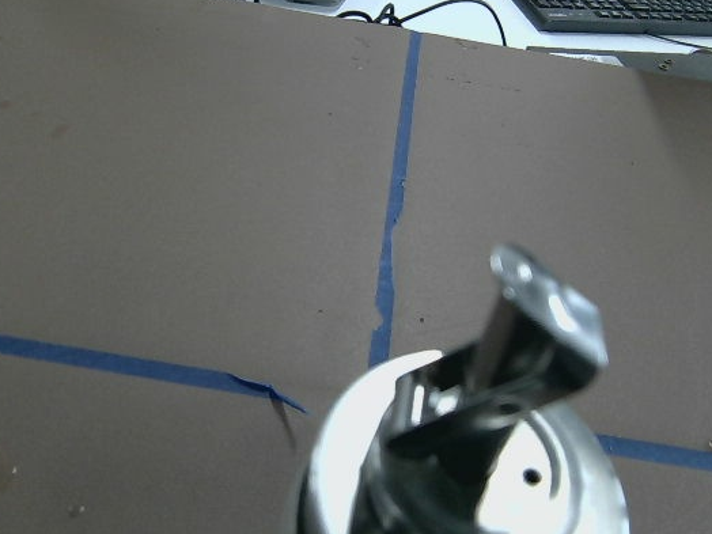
**Question:** The surface at (14, 398) is how far from the camera? A rough figure will do. Reply in plain English.
**Answer:** About 11 inches from the camera.

**Question:** Which is the more faraway one, the surface at (19, 368) or the surface at (651, 252)? Reply in plain English.
**Answer:** The surface at (651, 252) is further away.

**Question:** Let me know the depth of the surface at (319, 148). A rough figure will do. Reply in plain English.
**Answer:** I'd estimate 17 inches.

